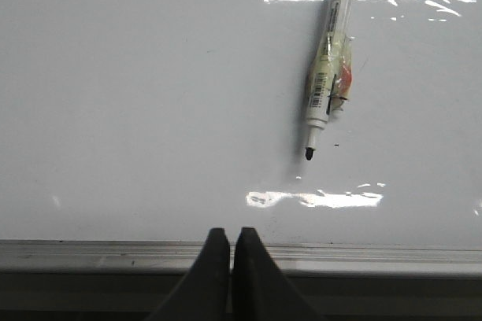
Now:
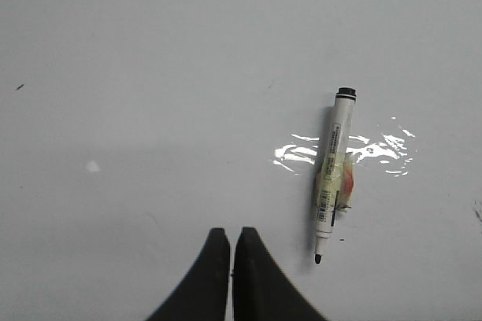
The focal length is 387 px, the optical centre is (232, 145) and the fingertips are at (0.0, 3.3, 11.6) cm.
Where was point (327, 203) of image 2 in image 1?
[323, 86]
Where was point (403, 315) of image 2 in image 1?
[408, 238]
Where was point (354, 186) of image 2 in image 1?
[352, 82]
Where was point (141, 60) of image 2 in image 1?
out of view
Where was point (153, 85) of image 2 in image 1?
out of view
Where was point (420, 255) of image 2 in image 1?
[427, 166]
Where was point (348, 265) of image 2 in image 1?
[344, 174]
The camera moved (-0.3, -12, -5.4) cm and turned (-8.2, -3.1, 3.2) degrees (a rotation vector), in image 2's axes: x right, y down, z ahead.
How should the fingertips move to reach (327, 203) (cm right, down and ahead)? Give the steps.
Same point in image 1: (323, 86)
Lens distortion: small
Without the rotation = (323, 86) rotated by (8.2, 3.1, -3.2) degrees = (344, 20)
Shift in y = 20 - 203 = -183 px
Pixels from centre = 20 - 145 = -125 px
Depth = (focal length · move down - pixels from centre · move ahead) / shift = (387 · (-12) - (-125) · (-5.4)) / (-183) = (-4644 - 675) / (-183) = -5319 / (-183) = 29.1 cm
Right of the camera = (x - centre x) · depth / focal length = (327 - 232) · 29.1 / 387 = 7.1 cm
Down from the camera = (y - centre y) · depth / focal length = (203 - 145) · 29.1 / 387 = 4.4 cm
Offset = (right, down, depth) - fingertips = (7.1, 4.4, 29.1) - (0.0, 3.3, 11.6) = (7.1, 1.1, 17.5) cm
Between the fingers? no
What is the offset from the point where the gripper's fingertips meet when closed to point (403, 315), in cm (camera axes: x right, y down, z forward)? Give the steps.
Same point in image 1: (408, 238)
Lens distortion: small
Without the rotation = (408, 238) rotated by (8.2, 3.1, -3.2) degrees = (433, 172)
Shift in y = 172 - 315 = -143 px
Pixels from centre = 172 - 145 = 27 px
Depth = (focal length · move down - pixels from centre · move ahead) / shift = (387 · (-12) - 27 · (-5.4)) / (-143) = (-4644 - (-145.8)) / (-143) = -4498.2 / (-143) = 31.5 cm
Right of the camera ≈ 13.7 cm
Down from the camera ≈ 13.7 cm
Offset = (right, down, depth) - fingertips = (13.7, 13.7, 31.5) - (0.0, 3.3, 11.6) = (13.7, 10.4, 19.9) cm
Between the fingers? no
